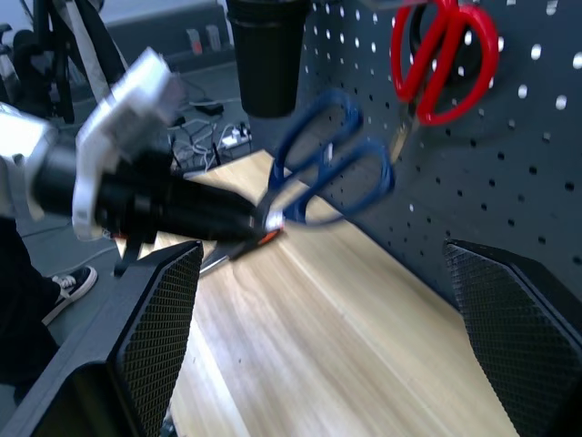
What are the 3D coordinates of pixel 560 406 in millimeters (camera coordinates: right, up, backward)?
(48, -33, -62)

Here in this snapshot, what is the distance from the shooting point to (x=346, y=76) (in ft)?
1.291

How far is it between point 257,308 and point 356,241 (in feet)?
0.502

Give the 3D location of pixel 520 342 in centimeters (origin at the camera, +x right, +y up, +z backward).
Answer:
(4.7, -2.5, -7.2)

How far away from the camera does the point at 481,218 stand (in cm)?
30.6

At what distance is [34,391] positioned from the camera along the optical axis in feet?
0.183

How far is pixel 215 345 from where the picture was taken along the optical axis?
0.365 m

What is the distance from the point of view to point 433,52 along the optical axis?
9.97 inches

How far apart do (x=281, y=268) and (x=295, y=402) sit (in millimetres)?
164

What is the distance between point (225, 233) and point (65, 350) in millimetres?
179

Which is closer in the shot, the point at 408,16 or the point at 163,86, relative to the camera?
the point at 163,86

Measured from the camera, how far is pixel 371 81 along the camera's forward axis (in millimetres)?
359

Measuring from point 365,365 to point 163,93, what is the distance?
11.36 inches

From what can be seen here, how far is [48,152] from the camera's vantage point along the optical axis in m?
0.206

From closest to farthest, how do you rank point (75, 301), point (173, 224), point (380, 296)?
point (173, 224)
point (380, 296)
point (75, 301)

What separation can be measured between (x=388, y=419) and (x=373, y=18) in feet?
1.151

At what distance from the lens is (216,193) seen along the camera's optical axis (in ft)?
0.802

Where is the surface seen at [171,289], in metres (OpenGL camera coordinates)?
(-0.026, -0.016, -0.080)

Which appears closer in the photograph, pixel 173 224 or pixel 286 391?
pixel 173 224

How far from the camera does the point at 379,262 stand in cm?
42.9

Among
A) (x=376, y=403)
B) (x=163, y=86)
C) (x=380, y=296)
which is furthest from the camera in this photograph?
(x=380, y=296)

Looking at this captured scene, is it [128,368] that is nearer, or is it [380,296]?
[128,368]

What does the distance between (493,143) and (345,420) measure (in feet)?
0.825
